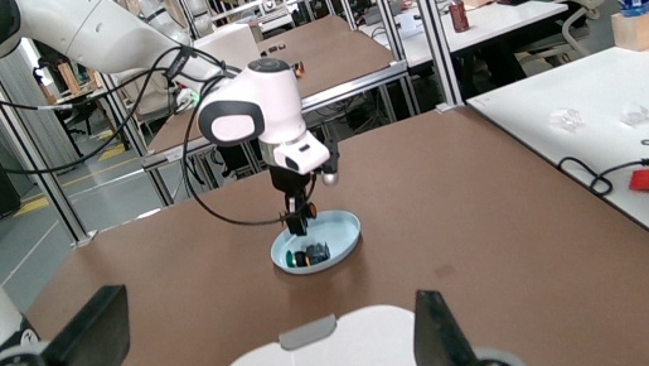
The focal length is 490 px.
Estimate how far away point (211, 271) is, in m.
1.012
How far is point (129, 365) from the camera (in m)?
0.822
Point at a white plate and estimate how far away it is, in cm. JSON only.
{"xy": [334, 227], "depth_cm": 98.4}
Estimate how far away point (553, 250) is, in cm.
72.8
